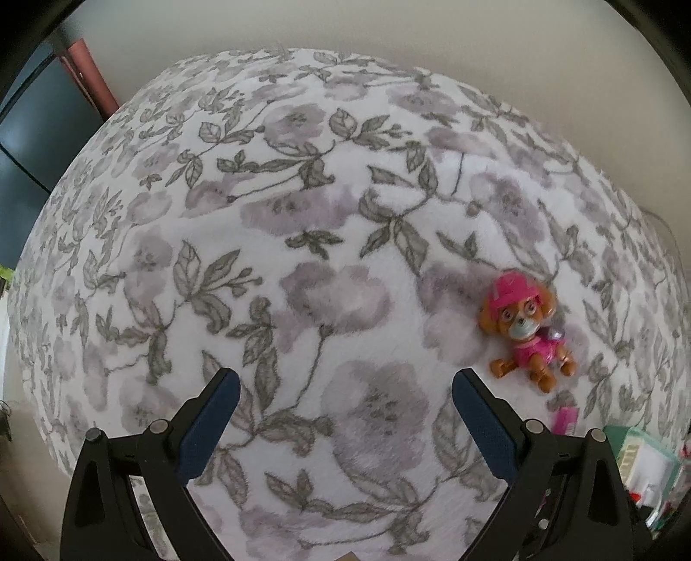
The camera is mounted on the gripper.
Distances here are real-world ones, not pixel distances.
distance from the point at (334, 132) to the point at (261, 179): 3 inches
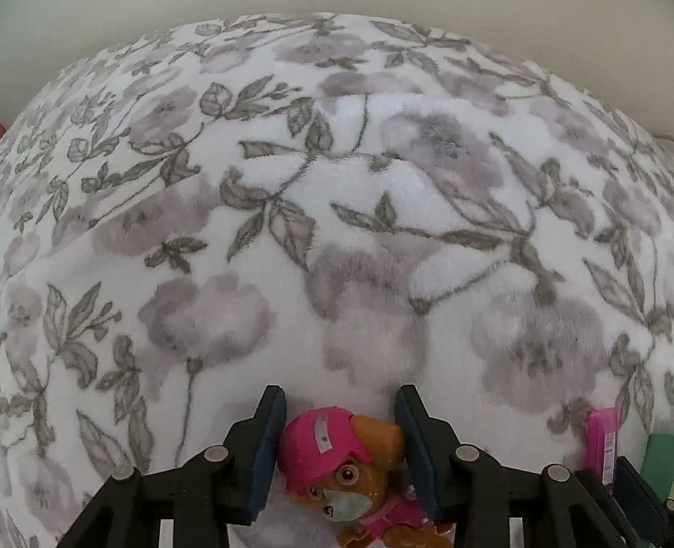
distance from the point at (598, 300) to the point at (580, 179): 4 inches
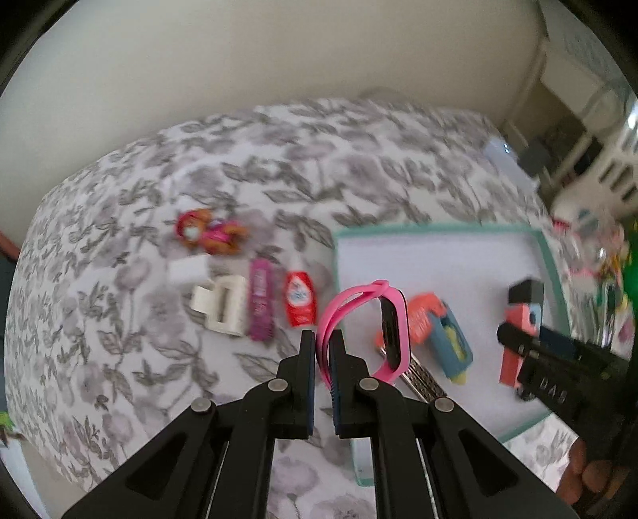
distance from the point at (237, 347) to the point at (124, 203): 12 inches
